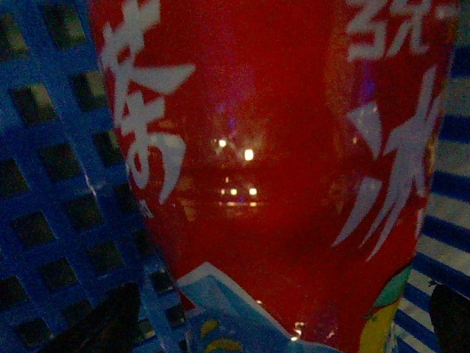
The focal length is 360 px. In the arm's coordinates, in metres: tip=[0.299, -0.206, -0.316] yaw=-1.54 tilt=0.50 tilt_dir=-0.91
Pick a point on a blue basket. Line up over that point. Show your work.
Blue basket: at (40, 124)
Spot straight below the gripper: (280, 297)
Offset right in the image ≈ -0.056 m
Offset up in the image ≈ 0.047 m
Image right, in the arm's axes = (cos(yaw), sin(yaw)) = (cos(-1.54), sin(-1.54)) = (0.031, -1.000)
Image up, in the arm's axes = (-sin(yaw), cos(yaw)) = (1.000, 0.031)
Move = offset right × image right + offset up × image up = -0.056 × (0.031, -1.000) + 0.047 × (1.000, 0.031) = (0.045, 0.057) m
Goal = tip + move = (0.299, -0.206) + (0.045, 0.057) = (0.344, -0.149) m
Length of the move = √(0.045² + 0.057²) = 0.073 m
Lined up before the move (within 0.02 m)? 0.073 ≥ 0.02, so no
